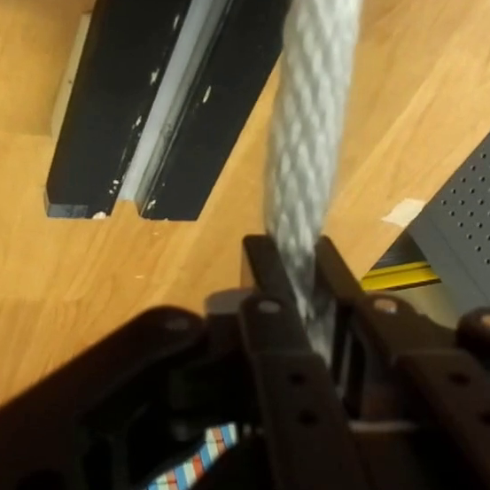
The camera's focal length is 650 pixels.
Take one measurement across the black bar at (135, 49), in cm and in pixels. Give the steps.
True size ≈ 2.8 cm
Opposite edges: (87, 33), (167, 61)
Size in the image = √((167 - 87)² + (61 - 33)²) = 85 px
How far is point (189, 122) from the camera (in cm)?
24.4
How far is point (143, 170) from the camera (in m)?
0.257
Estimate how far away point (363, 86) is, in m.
0.335
